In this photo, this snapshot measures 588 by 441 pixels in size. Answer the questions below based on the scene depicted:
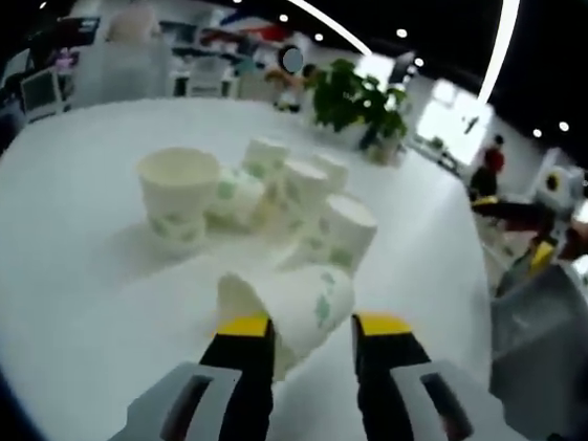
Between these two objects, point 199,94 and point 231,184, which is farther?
point 199,94

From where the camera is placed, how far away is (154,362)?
4.29 inches

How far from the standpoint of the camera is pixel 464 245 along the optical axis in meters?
0.417

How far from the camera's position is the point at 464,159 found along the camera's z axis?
3.652 meters

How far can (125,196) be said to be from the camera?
8.94 inches

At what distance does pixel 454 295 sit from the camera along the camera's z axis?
258 millimetres

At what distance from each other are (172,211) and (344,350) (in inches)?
7.10

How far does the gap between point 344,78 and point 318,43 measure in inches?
241.67

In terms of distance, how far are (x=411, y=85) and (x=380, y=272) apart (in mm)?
5530

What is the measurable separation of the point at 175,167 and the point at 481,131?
546.0cm

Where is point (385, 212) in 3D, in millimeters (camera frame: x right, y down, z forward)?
(178, -16, 411)

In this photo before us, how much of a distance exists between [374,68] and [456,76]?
6.618ft

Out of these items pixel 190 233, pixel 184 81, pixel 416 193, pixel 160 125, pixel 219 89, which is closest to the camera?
pixel 190 233

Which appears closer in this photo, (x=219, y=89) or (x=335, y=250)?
(x=335, y=250)

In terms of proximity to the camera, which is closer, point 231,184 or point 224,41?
point 231,184

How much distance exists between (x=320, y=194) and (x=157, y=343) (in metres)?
0.203

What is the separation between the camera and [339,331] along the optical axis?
0.179 m

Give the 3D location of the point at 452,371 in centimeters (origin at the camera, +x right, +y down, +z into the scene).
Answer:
(5.2, 5.2, 4.8)

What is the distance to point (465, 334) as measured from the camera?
19.8cm

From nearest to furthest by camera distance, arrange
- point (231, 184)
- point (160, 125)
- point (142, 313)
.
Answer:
point (142, 313) → point (231, 184) → point (160, 125)

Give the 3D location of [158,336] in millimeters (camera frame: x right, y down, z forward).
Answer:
(-101, 85, 126)

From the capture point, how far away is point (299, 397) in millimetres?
122

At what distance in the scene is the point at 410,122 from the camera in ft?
13.878
